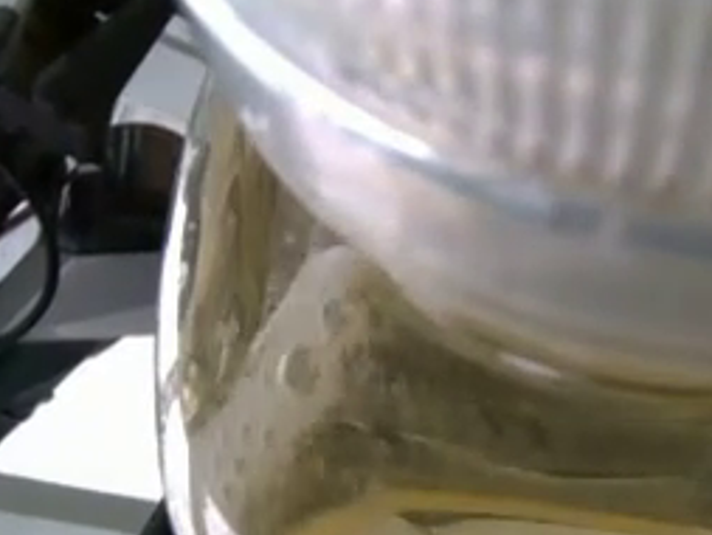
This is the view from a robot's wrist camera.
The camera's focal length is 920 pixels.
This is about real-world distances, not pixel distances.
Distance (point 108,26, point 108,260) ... 111 mm.
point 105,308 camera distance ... 485 mm.
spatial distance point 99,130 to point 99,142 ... 6 mm.
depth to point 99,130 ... 432 mm.
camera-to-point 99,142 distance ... 435 mm.
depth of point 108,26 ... 440 mm.
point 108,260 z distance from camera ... 478 mm.
